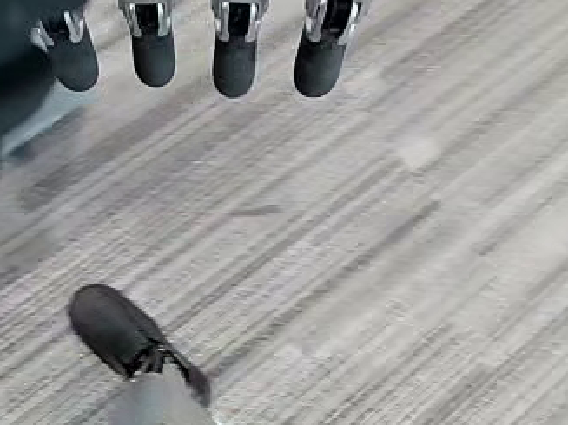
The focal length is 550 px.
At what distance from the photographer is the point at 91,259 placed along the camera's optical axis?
582mm

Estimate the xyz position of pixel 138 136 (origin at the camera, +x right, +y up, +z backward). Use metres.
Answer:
(-0.172, 0.091, -0.627)

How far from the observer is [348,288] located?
65.6 cm

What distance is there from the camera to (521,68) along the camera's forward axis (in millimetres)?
771

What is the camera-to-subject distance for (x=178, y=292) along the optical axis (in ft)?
1.969

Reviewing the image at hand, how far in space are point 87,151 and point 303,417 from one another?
1.263 feet

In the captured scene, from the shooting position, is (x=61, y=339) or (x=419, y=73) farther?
(x=419, y=73)

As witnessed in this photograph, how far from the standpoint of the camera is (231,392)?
59.7 cm

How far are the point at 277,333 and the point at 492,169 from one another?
0.341m

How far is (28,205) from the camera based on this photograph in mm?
575

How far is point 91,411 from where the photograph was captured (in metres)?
0.548

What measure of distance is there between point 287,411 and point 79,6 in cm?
59.6

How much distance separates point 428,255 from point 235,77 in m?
0.535

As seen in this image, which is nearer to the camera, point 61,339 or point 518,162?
point 61,339

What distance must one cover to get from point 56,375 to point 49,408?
0.033m

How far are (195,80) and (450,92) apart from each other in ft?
1.065

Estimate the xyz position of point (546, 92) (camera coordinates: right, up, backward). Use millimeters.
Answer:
(329, 154, -771)

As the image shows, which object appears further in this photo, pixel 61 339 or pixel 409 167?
pixel 409 167

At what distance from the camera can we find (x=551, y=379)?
699 mm

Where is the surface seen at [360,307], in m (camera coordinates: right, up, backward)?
(0.085, -0.110, -0.655)

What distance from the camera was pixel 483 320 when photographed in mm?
691
